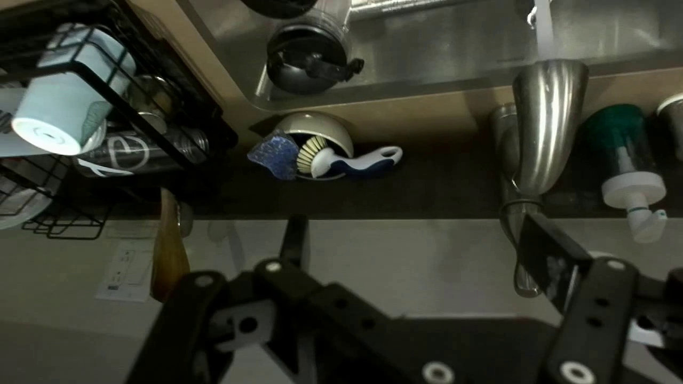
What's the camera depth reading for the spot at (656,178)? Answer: 0.428 metres
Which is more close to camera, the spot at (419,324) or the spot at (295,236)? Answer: the spot at (419,324)
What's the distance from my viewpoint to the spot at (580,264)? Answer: 0.125 metres
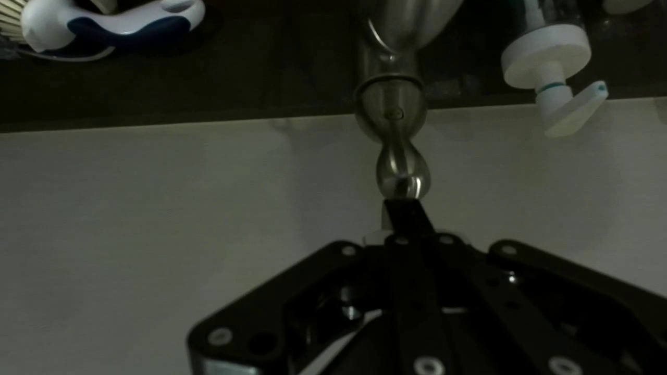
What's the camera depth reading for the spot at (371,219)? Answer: 0.355 metres
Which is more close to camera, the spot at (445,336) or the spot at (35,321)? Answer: the spot at (445,336)
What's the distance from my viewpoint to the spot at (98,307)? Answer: 0.352 metres
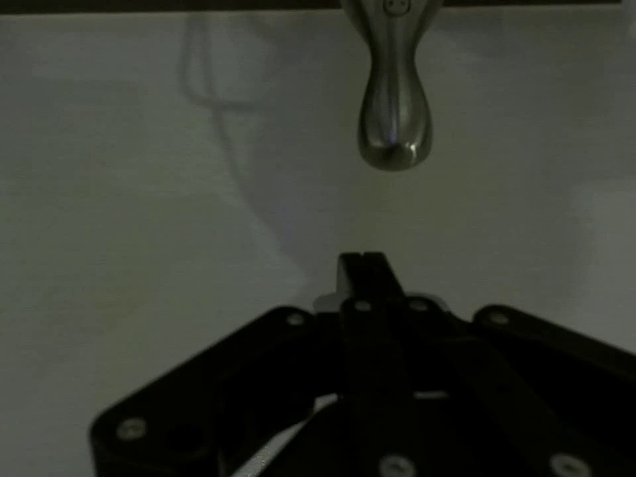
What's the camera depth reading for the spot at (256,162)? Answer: 0.318 metres
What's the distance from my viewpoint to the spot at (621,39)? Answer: 0.324 metres
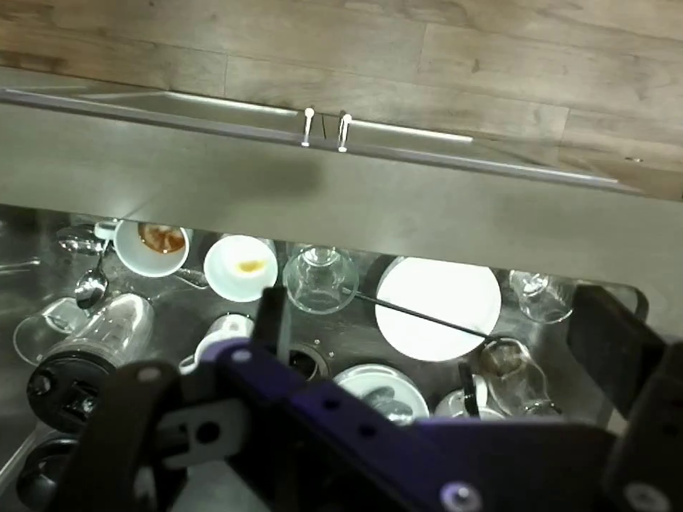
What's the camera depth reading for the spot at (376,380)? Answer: 0.766 metres
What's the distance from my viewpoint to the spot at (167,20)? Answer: 1.372 metres
